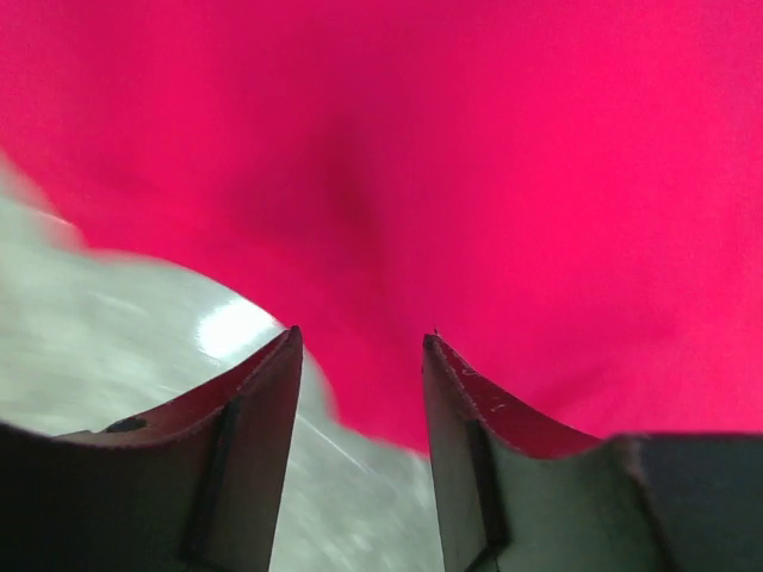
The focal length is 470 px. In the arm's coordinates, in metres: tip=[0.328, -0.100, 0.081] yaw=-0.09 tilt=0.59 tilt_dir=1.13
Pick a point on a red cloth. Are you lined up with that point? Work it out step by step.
Red cloth: pixel (526, 179)
Going straight down, the gripper lands at: (335, 282)
Error right in the picture ≈ 0.086 m
Error up in the picture ≈ 0.044 m
Picture right, in the arm's axes = (cos(yaw), sin(yaw)) = (cos(-0.09), sin(-0.09)) = (0.996, -0.090)
Picture up, in the arm's axes = (-sin(yaw), cos(yaw)) = (0.090, 0.996)
Move = error right × picture right + error up × picture up = 0.086 × (0.996, -0.090) + 0.044 × (0.090, 0.996) = (0.090, 0.036) m
New position = tip + move = (0.328, -0.100) + (0.090, 0.036) = (0.418, -0.064) m
Length of the move = √(0.090² + 0.036²) = 0.097 m
Lined up (within 0.02 m)? 0.097 ≥ 0.02, so no
